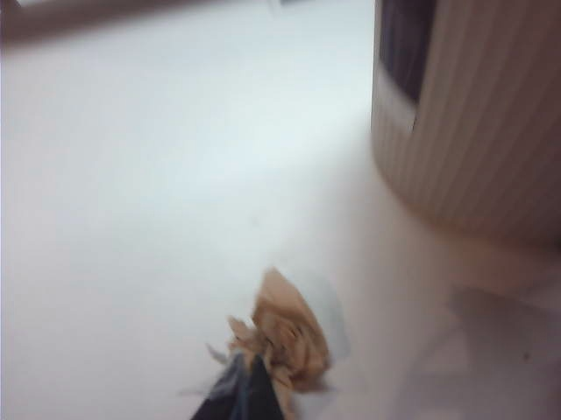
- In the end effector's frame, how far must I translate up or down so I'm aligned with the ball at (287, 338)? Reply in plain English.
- For the arm to point straight at the ball at (287, 338), its up/down shift in the gripper's frame is 93 mm down.
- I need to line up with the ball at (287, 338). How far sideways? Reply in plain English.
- Centering the tool tip on the ball at (287, 338) calls for a sideways translation of 8 mm to the right.
